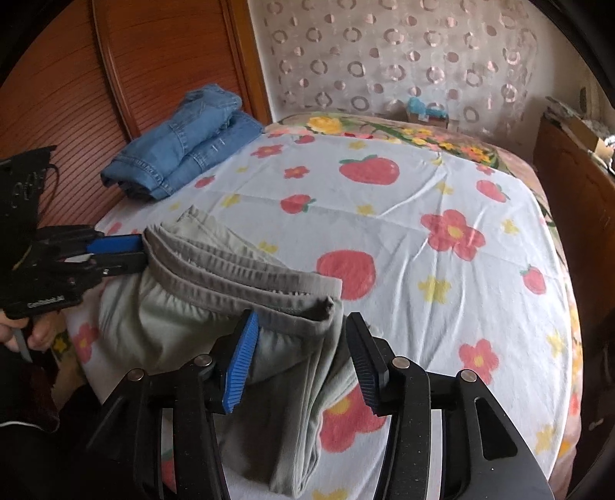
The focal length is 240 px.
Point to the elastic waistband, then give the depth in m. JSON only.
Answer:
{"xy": [245, 269], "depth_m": 0.154}

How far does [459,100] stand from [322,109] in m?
1.21

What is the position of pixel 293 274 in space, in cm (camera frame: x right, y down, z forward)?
(-0.5, 1.2, 15.0)

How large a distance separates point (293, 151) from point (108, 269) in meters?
0.30

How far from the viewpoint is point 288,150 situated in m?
0.35

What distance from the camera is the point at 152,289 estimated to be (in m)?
0.14

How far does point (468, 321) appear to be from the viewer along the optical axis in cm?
13.2

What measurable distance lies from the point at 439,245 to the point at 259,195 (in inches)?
7.98

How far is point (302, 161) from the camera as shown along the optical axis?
31.5 centimetres

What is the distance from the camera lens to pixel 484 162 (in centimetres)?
77.6

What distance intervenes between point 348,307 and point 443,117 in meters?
1.87

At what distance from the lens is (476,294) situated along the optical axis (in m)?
0.14

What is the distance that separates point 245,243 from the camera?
21.1cm

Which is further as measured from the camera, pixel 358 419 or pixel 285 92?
pixel 285 92

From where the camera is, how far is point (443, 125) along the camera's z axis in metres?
1.29

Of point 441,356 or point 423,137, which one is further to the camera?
point 423,137

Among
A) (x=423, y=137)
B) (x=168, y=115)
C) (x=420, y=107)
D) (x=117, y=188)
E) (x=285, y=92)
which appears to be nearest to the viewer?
(x=117, y=188)

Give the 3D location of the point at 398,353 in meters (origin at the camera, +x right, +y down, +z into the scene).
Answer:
(0.062, 0.062, 0.132)
